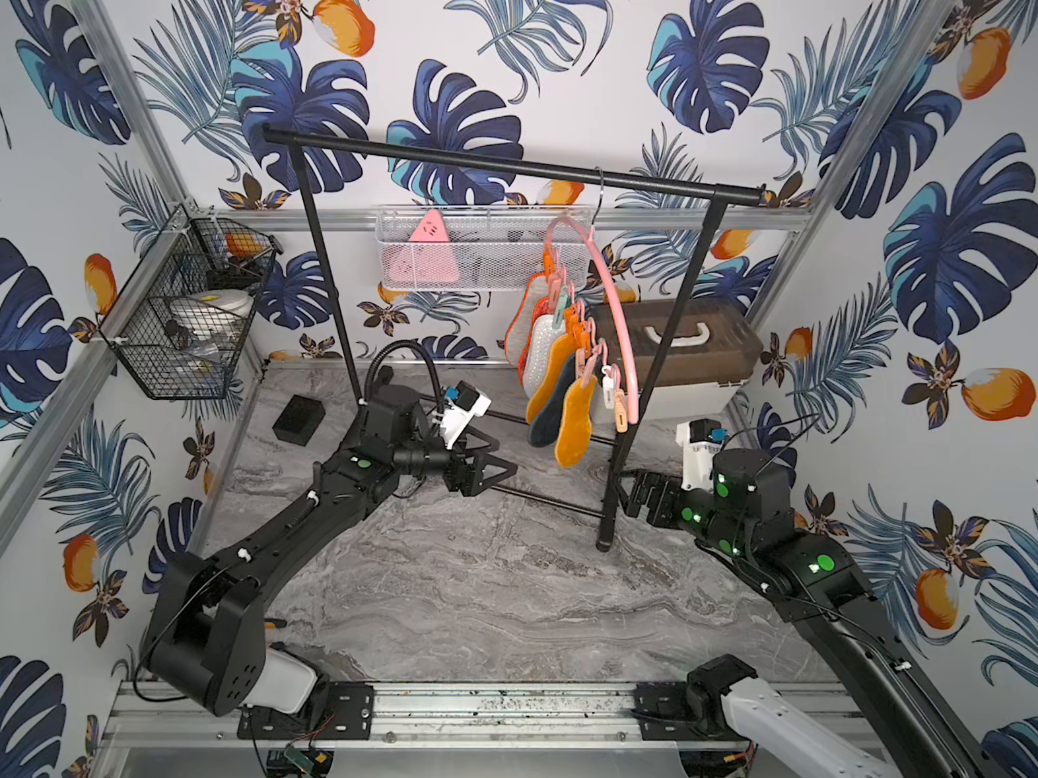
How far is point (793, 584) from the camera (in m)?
0.467
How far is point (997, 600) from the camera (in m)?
0.617
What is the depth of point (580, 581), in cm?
90.1
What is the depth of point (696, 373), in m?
1.255
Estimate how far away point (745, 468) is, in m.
0.511
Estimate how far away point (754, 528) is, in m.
0.500
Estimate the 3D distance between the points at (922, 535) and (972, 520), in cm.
8.4
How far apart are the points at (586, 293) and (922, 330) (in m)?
0.582
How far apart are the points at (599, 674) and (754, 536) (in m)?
0.428
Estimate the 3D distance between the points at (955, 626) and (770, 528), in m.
0.428
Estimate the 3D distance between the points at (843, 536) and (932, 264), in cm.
46.7
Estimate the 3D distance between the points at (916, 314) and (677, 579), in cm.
55.8
